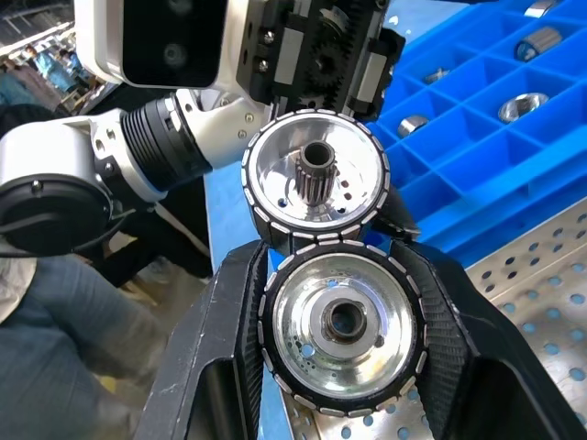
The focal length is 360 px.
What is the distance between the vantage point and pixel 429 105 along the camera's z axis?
31.6 centimetres

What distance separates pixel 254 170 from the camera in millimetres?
104

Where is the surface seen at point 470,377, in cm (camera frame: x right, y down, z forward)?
(3.2, 2.7, 6.1)

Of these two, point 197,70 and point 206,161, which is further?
point 206,161

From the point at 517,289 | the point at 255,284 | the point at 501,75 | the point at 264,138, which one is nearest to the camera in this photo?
the point at 255,284

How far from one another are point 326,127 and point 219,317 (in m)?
0.07

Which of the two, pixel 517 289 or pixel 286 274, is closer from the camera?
pixel 286 274

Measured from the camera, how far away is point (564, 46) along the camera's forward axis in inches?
10.63

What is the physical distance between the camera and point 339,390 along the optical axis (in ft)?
0.25

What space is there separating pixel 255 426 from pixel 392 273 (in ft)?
0.15

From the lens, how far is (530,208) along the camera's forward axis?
0.20 meters

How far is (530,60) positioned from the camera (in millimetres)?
298

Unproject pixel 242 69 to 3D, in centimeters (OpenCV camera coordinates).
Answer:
(-1.3, -4.8, 11.7)

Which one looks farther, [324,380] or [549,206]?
[549,206]

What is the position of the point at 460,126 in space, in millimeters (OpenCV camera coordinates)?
(140, -74, 282)

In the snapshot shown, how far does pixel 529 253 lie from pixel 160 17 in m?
0.21

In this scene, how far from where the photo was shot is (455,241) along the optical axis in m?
0.20

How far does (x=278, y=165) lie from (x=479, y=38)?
33.6 centimetres

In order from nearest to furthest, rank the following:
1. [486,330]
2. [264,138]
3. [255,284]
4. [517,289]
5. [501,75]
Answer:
[486,330]
[255,284]
[264,138]
[517,289]
[501,75]

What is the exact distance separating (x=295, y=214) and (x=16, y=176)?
0.17m

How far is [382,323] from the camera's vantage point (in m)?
0.08

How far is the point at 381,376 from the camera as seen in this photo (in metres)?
0.08

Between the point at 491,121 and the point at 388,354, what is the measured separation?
244 millimetres
